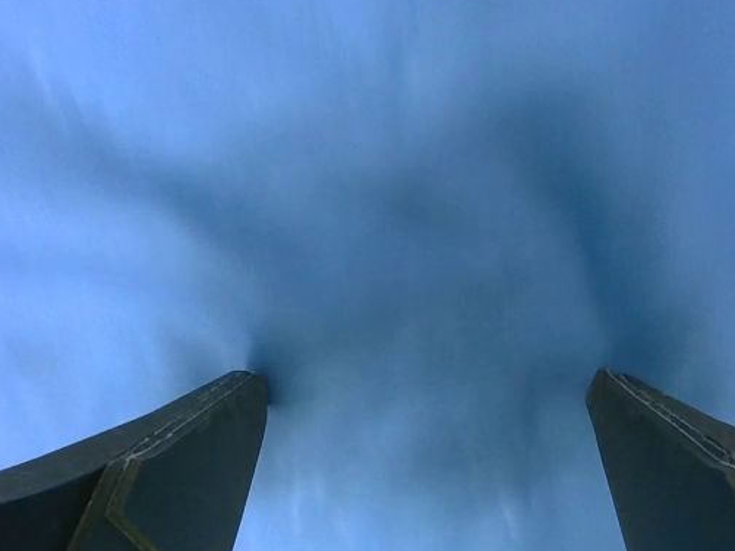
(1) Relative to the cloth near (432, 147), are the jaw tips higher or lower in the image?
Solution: lower
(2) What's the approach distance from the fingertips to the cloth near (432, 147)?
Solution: 3.5 cm
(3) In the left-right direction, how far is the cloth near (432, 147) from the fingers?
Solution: right 0.4 cm
